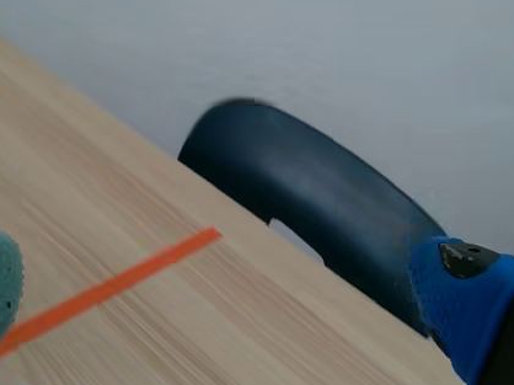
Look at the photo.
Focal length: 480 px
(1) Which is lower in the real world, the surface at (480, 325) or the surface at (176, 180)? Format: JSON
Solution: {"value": "surface at (176, 180)"}
